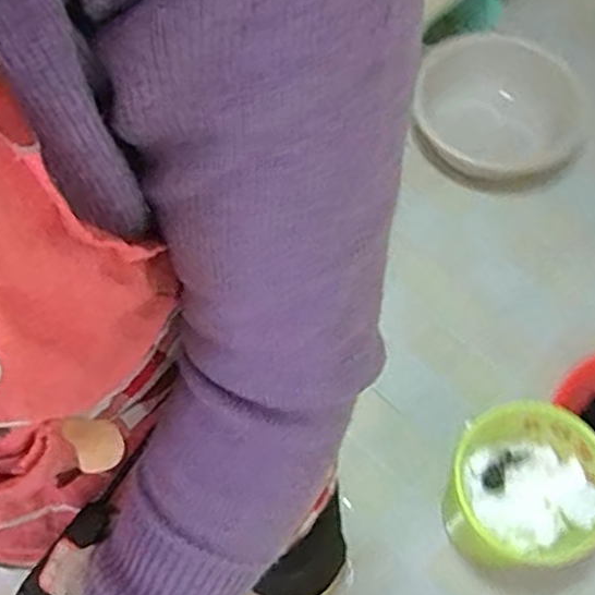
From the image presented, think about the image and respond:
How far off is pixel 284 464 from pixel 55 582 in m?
0.16

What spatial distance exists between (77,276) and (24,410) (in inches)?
2.59

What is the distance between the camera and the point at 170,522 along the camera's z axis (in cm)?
33.5

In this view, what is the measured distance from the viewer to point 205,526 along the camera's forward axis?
1.085 ft

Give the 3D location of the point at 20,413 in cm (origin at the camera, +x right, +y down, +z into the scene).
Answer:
(-9.2, 3.9, 24.2)

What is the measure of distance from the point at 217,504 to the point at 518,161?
1520 millimetres

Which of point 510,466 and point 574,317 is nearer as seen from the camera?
point 510,466

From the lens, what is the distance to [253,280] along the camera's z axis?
25.0 centimetres

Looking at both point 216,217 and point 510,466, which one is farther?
point 510,466

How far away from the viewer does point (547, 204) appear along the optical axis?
1.64m

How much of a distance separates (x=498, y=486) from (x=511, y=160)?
81.2 cm

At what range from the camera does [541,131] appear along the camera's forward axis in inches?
67.40

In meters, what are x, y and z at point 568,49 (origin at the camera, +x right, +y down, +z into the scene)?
(0.627, -0.568, 1.759)

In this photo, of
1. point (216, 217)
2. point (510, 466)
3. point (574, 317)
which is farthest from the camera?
point (574, 317)

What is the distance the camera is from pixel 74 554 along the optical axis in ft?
1.27

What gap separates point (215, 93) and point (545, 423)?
1112 mm

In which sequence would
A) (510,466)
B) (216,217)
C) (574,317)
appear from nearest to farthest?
(216,217), (510,466), (574,317)

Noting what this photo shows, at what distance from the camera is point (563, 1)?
5.948 feet

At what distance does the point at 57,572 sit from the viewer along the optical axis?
385 millimetres

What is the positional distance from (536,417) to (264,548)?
949mm

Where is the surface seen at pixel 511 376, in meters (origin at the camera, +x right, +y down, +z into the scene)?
(0.425, 0.160, 1.453)

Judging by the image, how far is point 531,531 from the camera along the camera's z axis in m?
1.15
